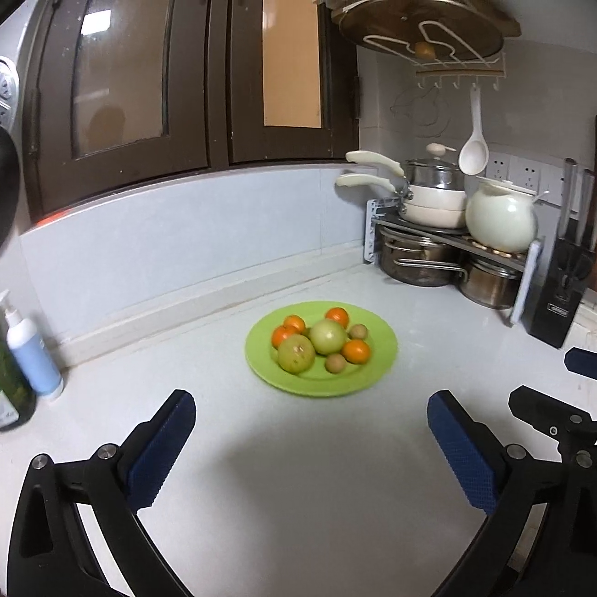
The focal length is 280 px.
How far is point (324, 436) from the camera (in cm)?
28.5
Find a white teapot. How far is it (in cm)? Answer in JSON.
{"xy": [499, 214], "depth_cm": 39.4}
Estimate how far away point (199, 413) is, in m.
0.311
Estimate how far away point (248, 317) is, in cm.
50.1
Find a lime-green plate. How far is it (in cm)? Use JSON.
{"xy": [315, 382], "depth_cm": 34.3}
